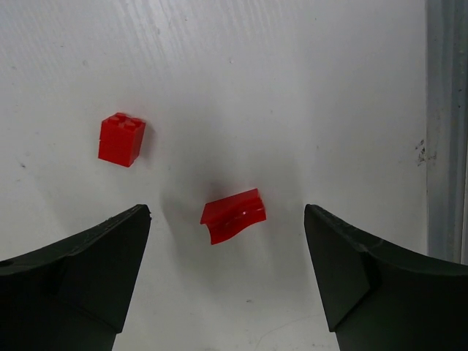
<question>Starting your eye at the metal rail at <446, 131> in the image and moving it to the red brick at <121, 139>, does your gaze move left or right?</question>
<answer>left</answer>
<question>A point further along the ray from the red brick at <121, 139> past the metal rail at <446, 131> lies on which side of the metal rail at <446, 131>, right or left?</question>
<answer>right</answer>
